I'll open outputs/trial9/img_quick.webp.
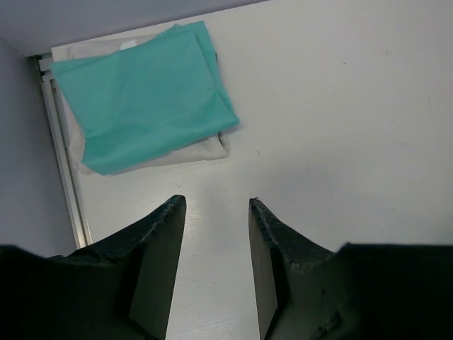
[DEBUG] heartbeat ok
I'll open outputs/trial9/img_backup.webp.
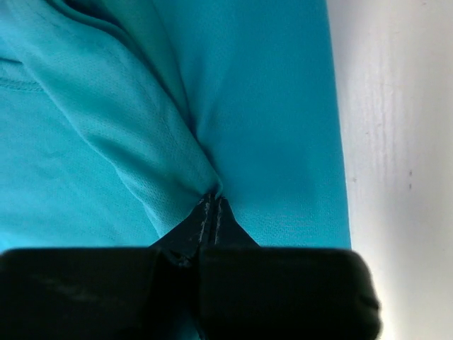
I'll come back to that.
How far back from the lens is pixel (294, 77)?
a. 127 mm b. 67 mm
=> a
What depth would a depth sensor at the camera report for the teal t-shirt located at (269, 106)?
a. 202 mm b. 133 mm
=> b
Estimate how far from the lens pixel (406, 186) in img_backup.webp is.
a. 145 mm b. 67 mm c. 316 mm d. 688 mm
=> a
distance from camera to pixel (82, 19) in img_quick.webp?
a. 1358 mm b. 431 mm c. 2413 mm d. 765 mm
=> b
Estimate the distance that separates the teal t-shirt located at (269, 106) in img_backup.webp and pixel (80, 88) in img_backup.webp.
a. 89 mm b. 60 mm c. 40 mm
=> a
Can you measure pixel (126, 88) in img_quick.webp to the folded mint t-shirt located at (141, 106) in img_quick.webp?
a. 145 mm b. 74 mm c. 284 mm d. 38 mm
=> d
